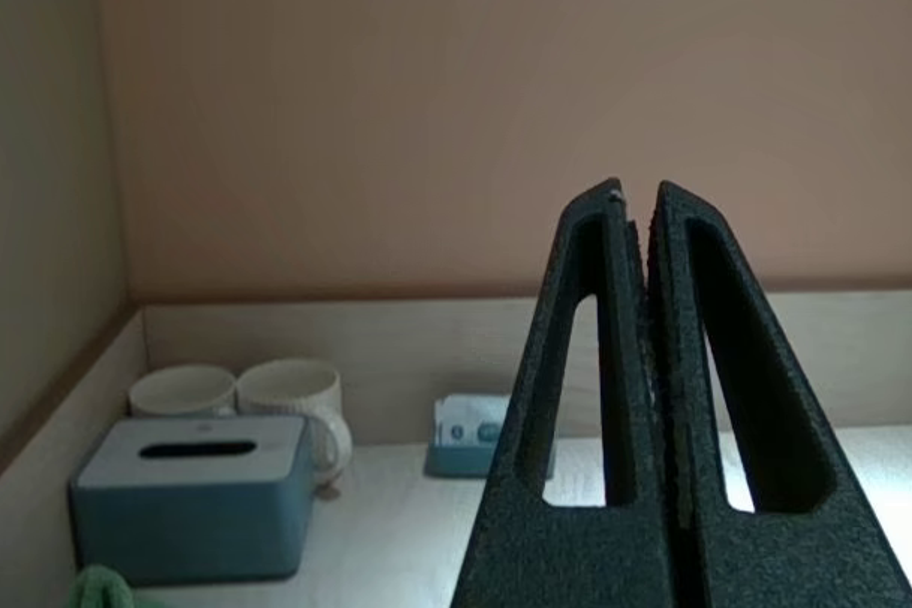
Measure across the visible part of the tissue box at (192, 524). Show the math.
Real size ≈ 12.6 cm
Edge pixels: (190, 420), (194, 582)
Size in pixels = sqrt((194 - 190)^2 + (582 - 420)^2) = 162 px
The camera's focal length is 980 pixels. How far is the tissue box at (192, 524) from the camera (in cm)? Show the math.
Depth = focal length * real size / size in pixels = 980 * 12.6 / 162 = 76.2 cm
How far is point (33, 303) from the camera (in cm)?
69.3
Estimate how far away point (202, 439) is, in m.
0.775
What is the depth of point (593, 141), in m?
0.913
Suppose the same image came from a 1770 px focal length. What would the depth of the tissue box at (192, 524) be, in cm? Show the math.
Depth = focal length * real size / size in pixels = 1770 * 12.6 / 162 = 137.7 cm
